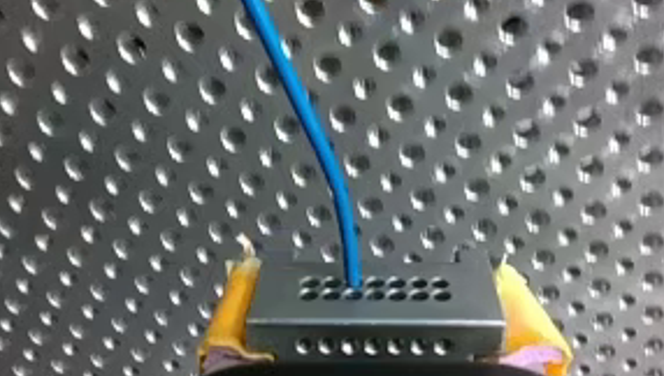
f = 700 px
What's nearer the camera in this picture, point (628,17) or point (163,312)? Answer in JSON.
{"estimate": "point (628,17)"}

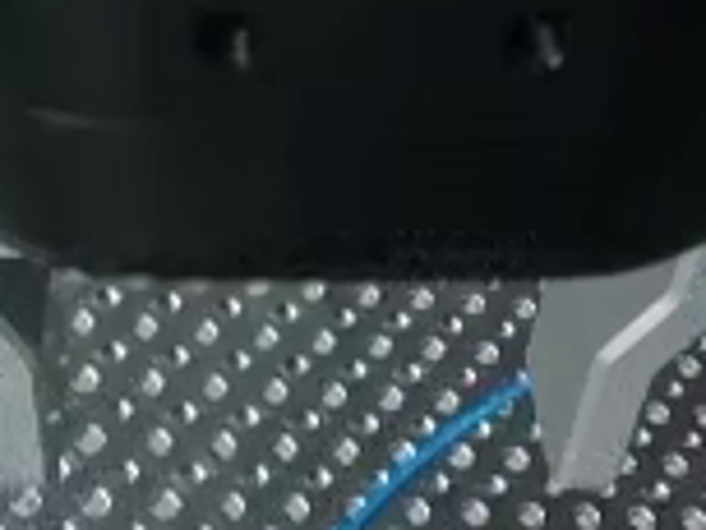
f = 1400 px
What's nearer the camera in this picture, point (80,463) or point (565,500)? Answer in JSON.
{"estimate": "point (80,463)"}

